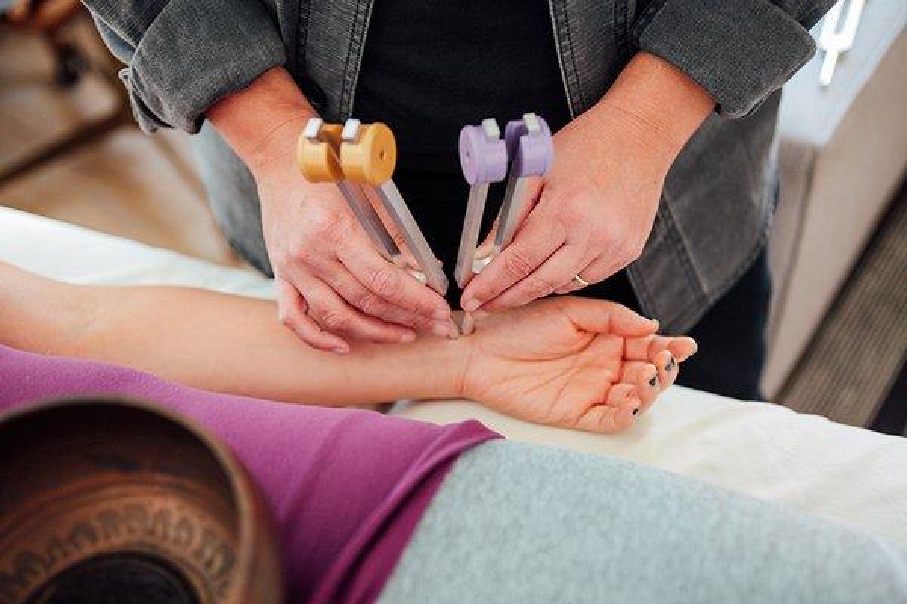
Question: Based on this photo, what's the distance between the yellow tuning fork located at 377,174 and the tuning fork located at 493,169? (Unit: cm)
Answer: 8 cm

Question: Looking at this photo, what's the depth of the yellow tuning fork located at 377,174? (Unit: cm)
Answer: 86 cm

